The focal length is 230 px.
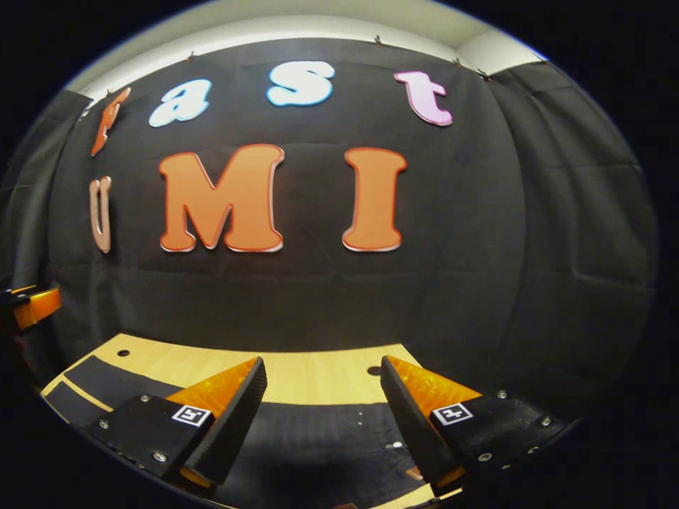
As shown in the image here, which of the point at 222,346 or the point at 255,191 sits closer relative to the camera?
the point at 255,191

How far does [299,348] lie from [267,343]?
0.103m

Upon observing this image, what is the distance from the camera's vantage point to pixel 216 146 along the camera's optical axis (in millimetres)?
468

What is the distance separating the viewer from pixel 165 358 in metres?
0.508

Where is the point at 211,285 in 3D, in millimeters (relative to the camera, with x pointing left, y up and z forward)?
(354, -96, 550)

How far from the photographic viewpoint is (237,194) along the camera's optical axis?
0.500 m

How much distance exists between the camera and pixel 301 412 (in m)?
0.350

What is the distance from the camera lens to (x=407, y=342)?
0.715 metres

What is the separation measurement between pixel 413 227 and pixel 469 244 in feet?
0.718

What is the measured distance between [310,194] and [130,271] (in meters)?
0.631

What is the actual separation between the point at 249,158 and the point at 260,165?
39 mm

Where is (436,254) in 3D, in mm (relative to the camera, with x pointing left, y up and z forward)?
(-295, 0, 642)

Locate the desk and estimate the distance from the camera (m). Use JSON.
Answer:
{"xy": [304, 378], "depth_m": 0.536}

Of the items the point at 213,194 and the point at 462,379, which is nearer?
the point at 213,194

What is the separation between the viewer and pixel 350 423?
32.6 centimetres

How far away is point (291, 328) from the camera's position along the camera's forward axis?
62.9 centimetres

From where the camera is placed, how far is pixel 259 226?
20.80 inches

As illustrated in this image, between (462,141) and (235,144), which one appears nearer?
(235,144)
